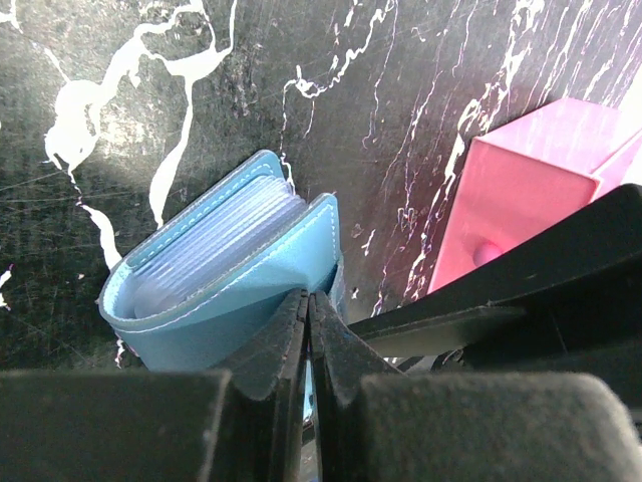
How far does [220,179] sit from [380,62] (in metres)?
0.08

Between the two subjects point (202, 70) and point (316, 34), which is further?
point (316, 34)

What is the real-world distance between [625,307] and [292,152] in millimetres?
118

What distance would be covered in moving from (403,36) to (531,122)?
18.2cm

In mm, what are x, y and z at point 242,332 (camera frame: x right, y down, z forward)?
(-24, 28, 131)

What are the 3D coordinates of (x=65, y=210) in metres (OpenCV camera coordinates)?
(-0.062, -0.007, 0.104)

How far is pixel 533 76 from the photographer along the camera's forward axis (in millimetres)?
308

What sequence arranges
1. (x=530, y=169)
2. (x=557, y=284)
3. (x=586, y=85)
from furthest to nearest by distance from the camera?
(x=586, y=85), (x=530, y=169), (x=557, y=284)

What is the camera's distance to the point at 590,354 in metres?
0.13

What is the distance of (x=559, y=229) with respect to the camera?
0.14 m

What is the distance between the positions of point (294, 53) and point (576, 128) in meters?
0.26

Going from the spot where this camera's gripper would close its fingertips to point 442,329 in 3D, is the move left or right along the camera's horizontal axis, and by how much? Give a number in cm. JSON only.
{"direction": "right", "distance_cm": 4.9}

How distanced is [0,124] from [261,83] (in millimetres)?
70

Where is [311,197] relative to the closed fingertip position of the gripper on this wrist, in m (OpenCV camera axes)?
(0.002, -0.037, 0.027)

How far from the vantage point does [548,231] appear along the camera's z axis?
0.14 m

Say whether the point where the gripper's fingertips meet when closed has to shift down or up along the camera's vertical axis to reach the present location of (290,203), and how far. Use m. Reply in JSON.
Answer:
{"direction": "up", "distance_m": 0.031}

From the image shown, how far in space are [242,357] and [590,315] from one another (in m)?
0.11

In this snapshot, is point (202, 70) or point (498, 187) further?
point (498, 187)

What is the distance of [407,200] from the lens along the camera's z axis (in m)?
0.24

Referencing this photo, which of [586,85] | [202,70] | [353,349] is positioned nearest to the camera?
[353,349]

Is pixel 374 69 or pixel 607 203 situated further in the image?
pixel 374 69

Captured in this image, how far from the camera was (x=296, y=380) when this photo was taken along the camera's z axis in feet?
0.27

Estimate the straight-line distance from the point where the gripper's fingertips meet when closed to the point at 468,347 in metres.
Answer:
0.07

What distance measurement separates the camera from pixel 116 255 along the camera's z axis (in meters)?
0.12

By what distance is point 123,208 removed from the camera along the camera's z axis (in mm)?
116

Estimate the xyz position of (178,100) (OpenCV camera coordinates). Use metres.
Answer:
(-0.038, -0.037, 0.113)

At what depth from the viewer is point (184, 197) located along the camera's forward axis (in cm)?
12.9
